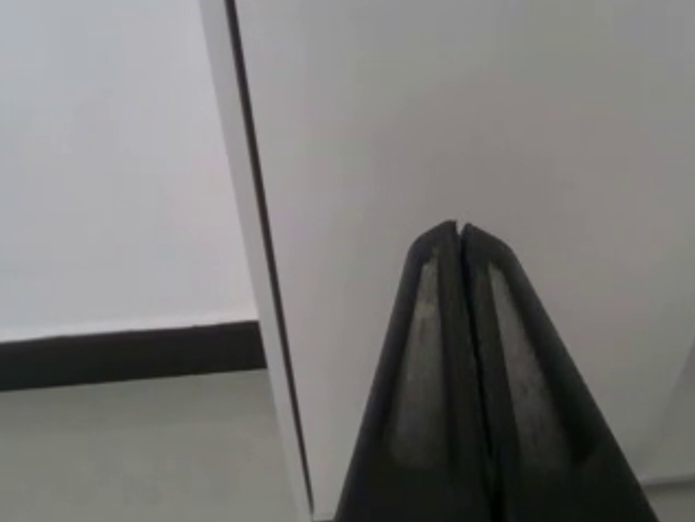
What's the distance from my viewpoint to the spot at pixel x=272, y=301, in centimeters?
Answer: Relative to the camera, the spot at pixel x=272, y=301 sits at a depth of 36.4 cm.
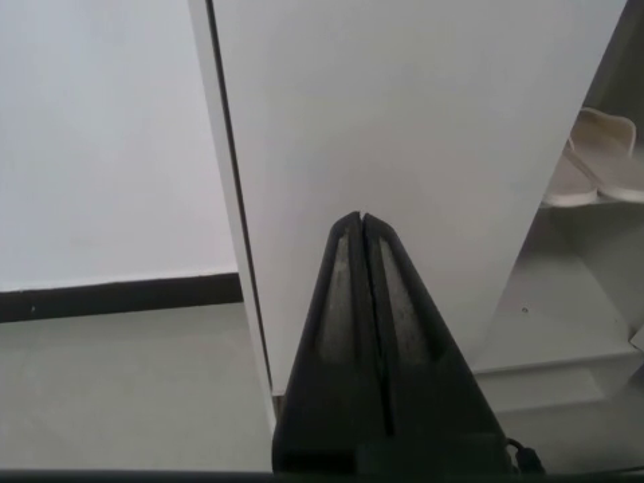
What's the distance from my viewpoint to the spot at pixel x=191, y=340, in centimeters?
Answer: Relative to the camera, the spot at pixel x=191, y=340 sits at a depth of 78.3 cm.
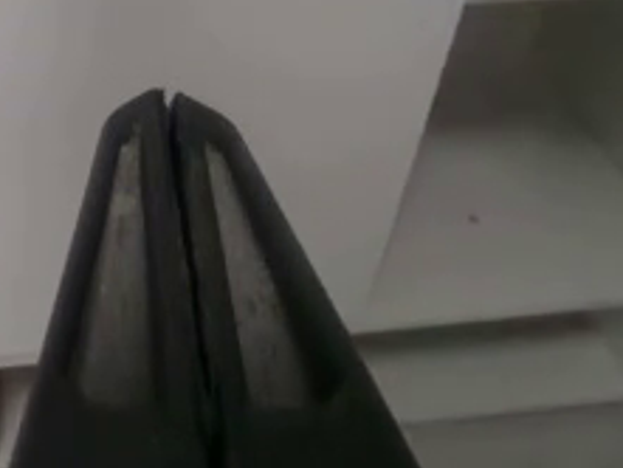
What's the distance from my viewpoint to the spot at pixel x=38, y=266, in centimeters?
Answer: Relative to the camera, the spot at pixel x=38, y=266 sits at a depth of 51.6 cm.
